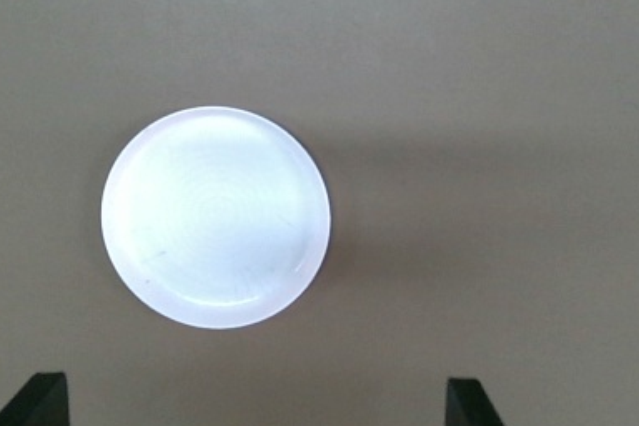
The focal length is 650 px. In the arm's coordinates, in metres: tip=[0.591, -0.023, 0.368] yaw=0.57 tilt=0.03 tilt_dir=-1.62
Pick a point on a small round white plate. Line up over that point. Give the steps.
Small round white plate: pixel (213, 202)
Going straight down, the gripper lands at: (295, 169)
Error right in the picture: about -0.069 m
Error up in the picture: about -0.027 m
Picture right, in the arm's axes = (cos(yaw), sin(yaw)) = (cos(0.57), sin(0.57)) = (0.842, 0.540)
Picture up, in the arm's axes = (-sin(yaw), cos(yaw)) = (-0.540, 0.842)
Move = error right * picture right + error up * picture up = -0.069 * (0.842, 0.540) + (-0.027) * (-0.540, 0.842) = (-0.044, -0.060) m
Goal = tip + move = (0.591, -0.023) + (-0.044, -0.060) = (0.547, -0.083) m
Distance to move = sqrt((-0.044)^2 + (-0.060)^2) = 0.074 m
Already lined up (within 0.02 m)? 0.074 >= 0.02, so no
